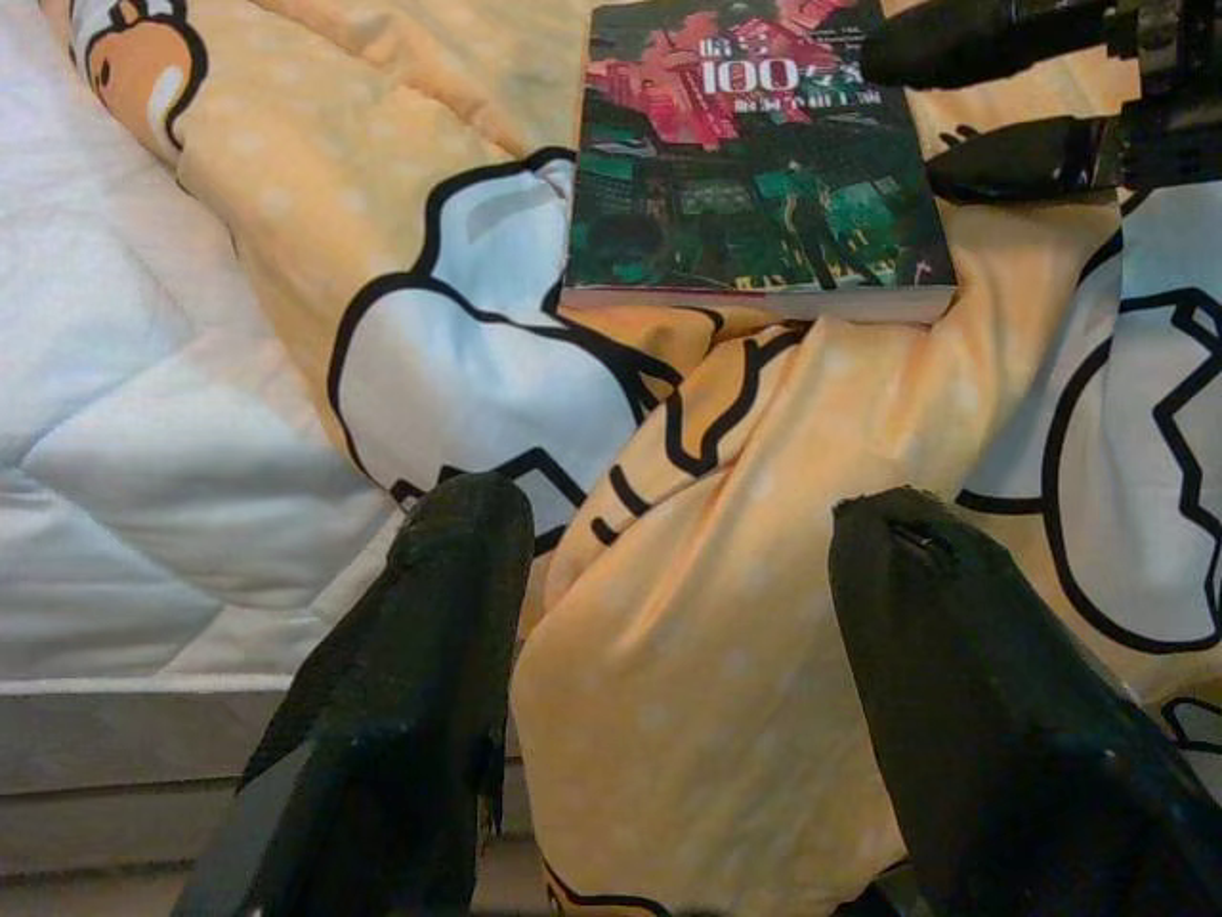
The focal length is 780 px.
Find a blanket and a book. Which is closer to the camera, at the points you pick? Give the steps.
Blanket: at (379, 144), depth ≈ 26.4 cm
Book: at (753, 176), depth ≈ 29.2 cm
Compare the depths: 26.4 < 29.2
Answer: blanket
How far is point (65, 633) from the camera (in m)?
0.309
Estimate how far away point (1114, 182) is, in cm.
25.2
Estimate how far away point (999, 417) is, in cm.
24.8
